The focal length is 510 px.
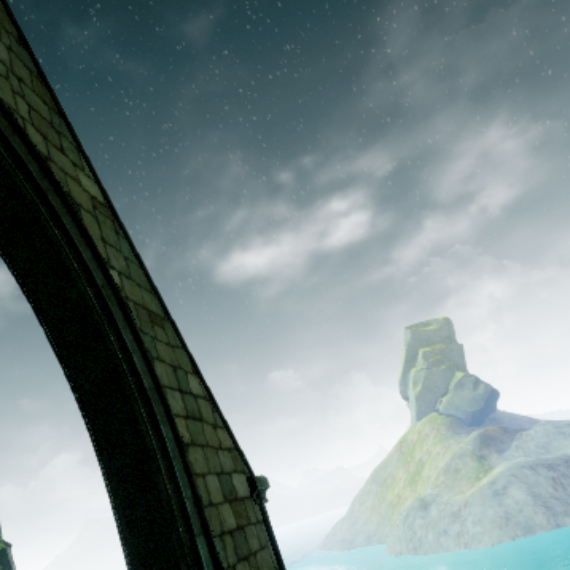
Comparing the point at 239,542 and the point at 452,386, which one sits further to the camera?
the point at 452,386

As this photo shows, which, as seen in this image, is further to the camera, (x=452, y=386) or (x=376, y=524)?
(x=452, y=386)

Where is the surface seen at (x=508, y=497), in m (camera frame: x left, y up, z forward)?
(-16.40, -16.18, 39.72)

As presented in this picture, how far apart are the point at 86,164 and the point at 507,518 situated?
137 feet

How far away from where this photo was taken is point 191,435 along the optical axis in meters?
4.93

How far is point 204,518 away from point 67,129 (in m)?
4.25

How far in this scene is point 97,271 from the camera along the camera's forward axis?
4682 mm

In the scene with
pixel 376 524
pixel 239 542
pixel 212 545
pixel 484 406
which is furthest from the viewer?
pixel 484 406

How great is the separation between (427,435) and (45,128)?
219 feet

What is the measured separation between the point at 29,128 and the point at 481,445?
51.7 m

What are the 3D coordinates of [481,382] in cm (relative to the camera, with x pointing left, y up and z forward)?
(-2415, -1292, 6857)

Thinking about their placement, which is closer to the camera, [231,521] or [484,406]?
[231,521]

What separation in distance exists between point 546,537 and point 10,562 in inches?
1347

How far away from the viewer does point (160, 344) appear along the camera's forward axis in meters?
5.21

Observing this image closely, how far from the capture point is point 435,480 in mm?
48590

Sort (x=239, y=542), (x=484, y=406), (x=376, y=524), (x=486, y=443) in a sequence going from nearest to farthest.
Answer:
(x=239, y=542)
(x=486, y=443)
(x=376, y=524)
(x=484, y=406)

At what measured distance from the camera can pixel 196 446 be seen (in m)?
4.93

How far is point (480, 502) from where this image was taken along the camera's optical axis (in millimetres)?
40812

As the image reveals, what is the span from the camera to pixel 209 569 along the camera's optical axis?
13.6 ft

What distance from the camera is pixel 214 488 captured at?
4877 millimetres

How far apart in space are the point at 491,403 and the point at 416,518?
28.4 metres

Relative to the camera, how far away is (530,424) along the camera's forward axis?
66329 mm

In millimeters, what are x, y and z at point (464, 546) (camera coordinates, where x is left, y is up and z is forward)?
(-13091, -19701, 38429)
